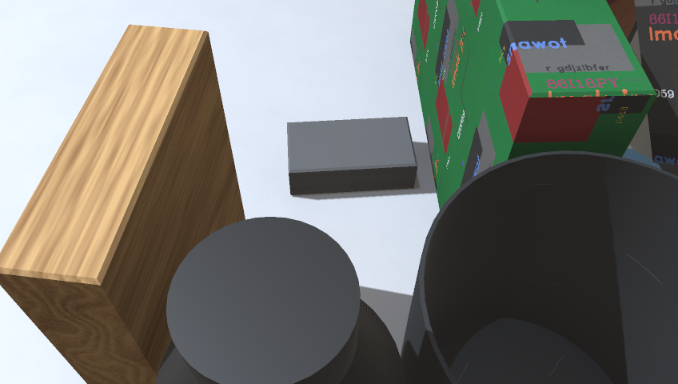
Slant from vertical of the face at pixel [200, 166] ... 0 degrees
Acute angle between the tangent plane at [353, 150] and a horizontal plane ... 0 degrees
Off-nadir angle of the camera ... 38 degrees
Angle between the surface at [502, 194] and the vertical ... 0 degrees
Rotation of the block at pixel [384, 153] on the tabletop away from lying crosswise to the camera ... 4 degrees
